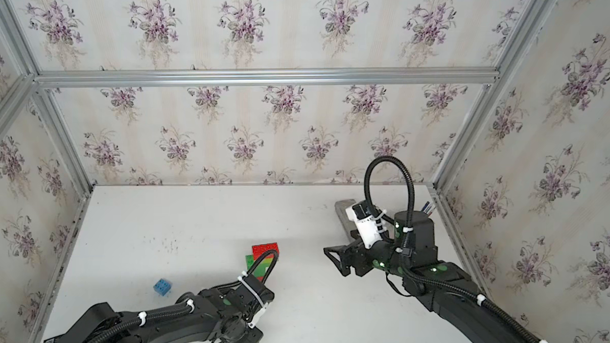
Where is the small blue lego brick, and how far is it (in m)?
(162, 286), 0.970 m
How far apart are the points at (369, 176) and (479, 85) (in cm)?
60.7
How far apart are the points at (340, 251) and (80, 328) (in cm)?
48.0
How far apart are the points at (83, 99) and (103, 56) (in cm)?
14.7
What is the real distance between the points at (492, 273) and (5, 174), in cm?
127.7
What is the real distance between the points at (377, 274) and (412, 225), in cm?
15.5
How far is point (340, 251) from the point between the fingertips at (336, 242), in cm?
10.3
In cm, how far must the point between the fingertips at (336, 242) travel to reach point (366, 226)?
11.3
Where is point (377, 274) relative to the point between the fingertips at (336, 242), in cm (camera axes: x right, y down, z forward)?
6.3, 6.0, -8.7
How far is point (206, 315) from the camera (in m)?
0.596
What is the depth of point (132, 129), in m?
1.097
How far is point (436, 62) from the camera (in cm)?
96.5
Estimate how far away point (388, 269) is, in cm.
70.9
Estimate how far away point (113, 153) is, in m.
1.159
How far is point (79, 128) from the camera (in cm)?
108.4
